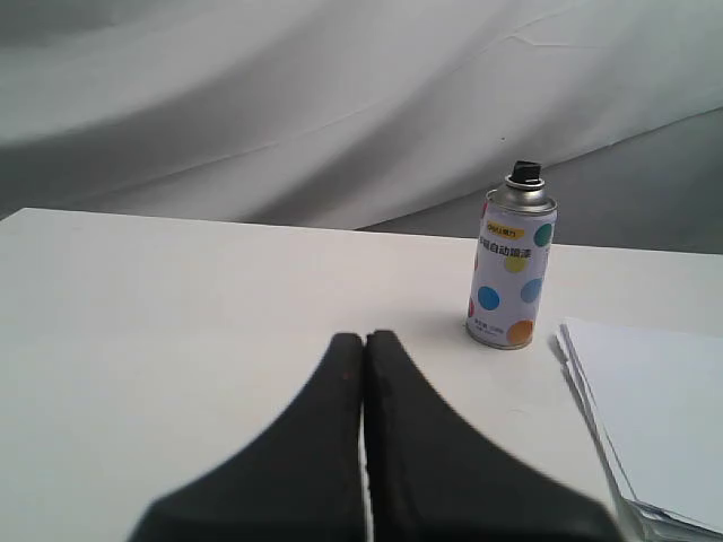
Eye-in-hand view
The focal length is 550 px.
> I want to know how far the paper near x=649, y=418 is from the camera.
~41.6 cm
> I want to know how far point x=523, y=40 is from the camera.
~85.0 cm
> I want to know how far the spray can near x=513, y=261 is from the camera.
~45.4 cm
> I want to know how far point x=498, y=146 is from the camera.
~92.0 cm
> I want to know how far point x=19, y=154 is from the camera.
~91.3 cm
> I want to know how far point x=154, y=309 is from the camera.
~53.0 cm
